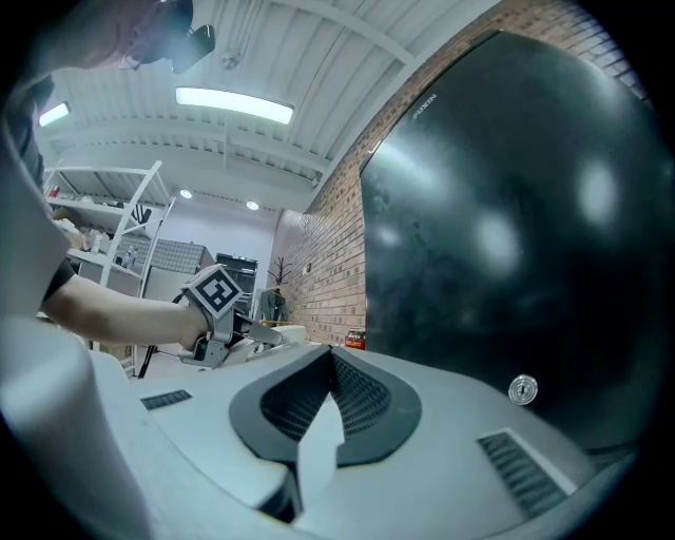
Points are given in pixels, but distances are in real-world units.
straight-line distance the spot at pixel x=403, y=208 to the spot at pixel x=411, y=234 = 4.4 cm
depth at the spot at pixel x=403, y=208 = 20.0 cm
the spot at pixel x=411, y=234 vs the spot at pixel x=359, y=229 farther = the spot at pixel x=359, y=229
Euclidean distance the spot at pixel x=228, y=179 to the spot at pixel x=233, y=234 = 402.4 cm
